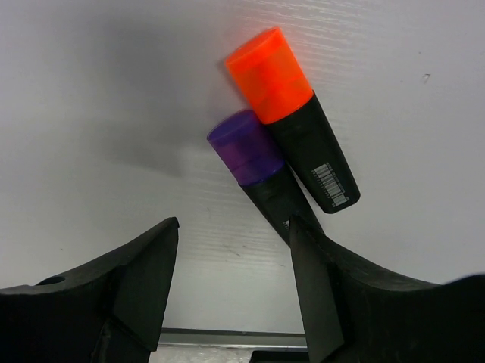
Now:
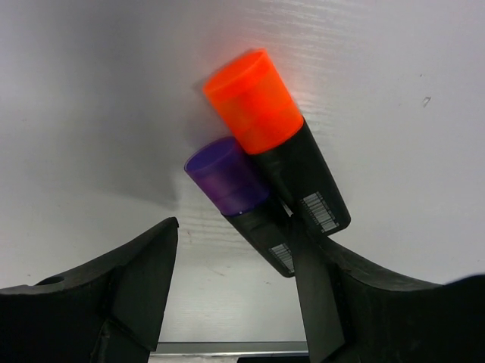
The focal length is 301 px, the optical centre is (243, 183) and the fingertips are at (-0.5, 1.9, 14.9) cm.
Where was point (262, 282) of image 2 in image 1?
[277, 264]
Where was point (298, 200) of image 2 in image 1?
[309, 171]
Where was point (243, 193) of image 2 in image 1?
[259, 163]
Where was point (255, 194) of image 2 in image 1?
[270, 164]
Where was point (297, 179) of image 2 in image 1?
[308, 149]
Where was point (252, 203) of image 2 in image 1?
[267, 173]
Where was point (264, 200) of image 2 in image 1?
[279, 170]
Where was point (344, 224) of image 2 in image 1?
[354, 198]
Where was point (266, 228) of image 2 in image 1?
[280, 200]
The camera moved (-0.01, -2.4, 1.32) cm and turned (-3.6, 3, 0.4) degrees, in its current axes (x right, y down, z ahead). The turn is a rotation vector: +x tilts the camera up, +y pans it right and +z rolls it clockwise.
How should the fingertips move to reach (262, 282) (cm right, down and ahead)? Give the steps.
In image 1: (277, 264)
Lens distortion: small
Without the rotation = (277, 264) rotated by (3.6, -3, -0.4) degrees = (261, 244)
Parallax in y = 244 - 282 = -38 px
Pixels from centre = 244 - 183 = 61 px
Depth = (focal length * move down - pixels from centre * move ahead) / parallax = (301 * (-2.4) - 61 * 1.32) / (-38) = (-722.4 - 80.52) / (-38) = -802.92 / (-38) = 21.1 cm
Right of the camera = (x - centre x) * depth / focal length = (262 - 243) * 21.1 / 301 = 1.3 cm
Down from the camera = (y - centre y) * depth / focal length = (282 - 183) * 21.1 / 301 = 6.9 cm
Offset = (right, down, depth) - fingertips = (1.3, 6.9, 21.1) - (-0.5, 1.9, 14.9) = (1.8, 5.0, 6.2) cm
If I closed now, would that point be between the fingertips? no
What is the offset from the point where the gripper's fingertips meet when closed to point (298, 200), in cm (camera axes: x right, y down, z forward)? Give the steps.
In image 1: (309, 171)
Lens distortion: small
Without the rotation = (309, 171) rotated by (3.6, -3, -0.4) degrees = (293, 152)
Parallax in y = 152 - 200 = -48 px
Pixels from centre = 152 - 183 = -31 px
Depth = (focal length * move down - pixels from centre * move ahead) / parallax = (301 * (-2.4) - (-31) * 1.32) / (-48) = (-722.4 - (-40.92)) / (-48) = -681.48 / (-48) = 14.2 cm
Right of the camera = (x - centre x) * depth / focal length = (298 - 243) * 14.2 / 301 = 2.6 cm
Down from the camera = (y - centre y) * depth / focal length = (200 - 183) * 14.2 / 301 = 0.8 cm
Offset = (right, down, depth) - fingertips = (2.6, 0.8, 14.2) - (-0.5, 1.9, 14.9) = (3.1, -1.1, -0.7) cm
If I closed now, would that point be between the fingertips? maybe
